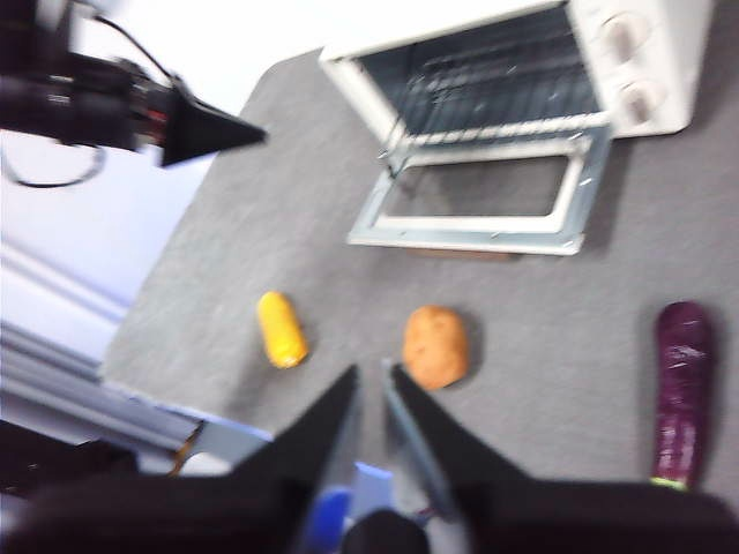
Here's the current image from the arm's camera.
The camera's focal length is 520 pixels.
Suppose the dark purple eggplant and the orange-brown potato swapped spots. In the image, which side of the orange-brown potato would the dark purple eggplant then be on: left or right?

left

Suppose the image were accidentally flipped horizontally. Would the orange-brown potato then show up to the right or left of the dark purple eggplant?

right

